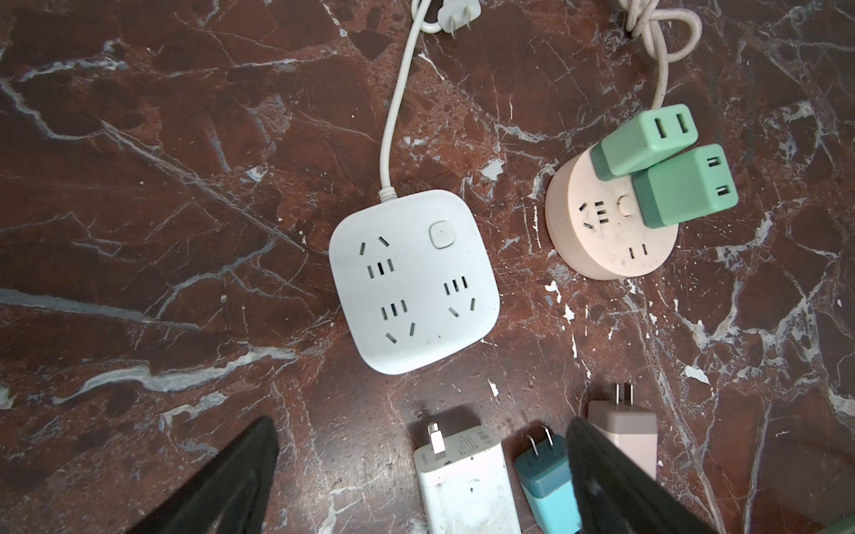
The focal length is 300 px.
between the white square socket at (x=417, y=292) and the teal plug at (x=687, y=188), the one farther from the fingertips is the teal plug.
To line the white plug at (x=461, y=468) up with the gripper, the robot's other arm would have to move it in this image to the left.
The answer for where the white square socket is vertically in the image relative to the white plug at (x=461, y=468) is up.
